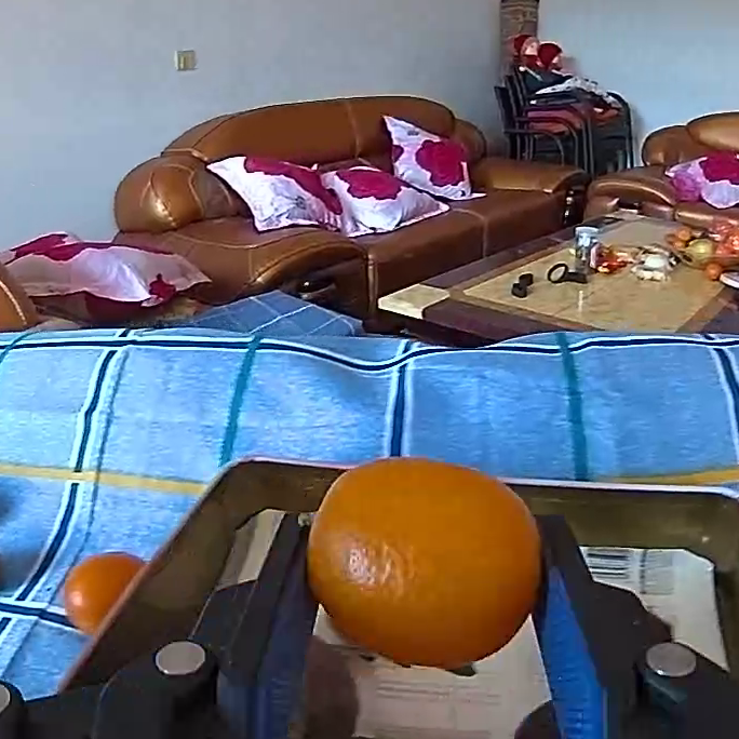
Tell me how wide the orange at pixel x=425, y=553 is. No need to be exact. Something like 4 centimeters.
